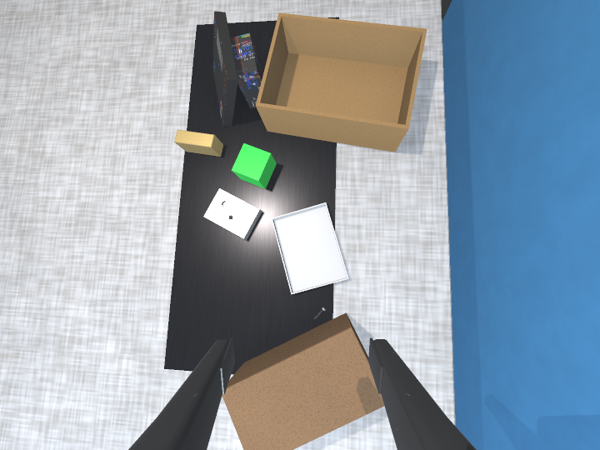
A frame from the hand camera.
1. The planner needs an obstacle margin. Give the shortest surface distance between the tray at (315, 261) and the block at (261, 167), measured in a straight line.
Roughly 0.047 m.
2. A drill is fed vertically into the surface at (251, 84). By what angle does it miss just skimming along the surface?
Roughly 0°.
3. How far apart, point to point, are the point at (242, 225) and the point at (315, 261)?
Roughly 0.115 m.
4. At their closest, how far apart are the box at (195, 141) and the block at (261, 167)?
Roughly 0.044 m.
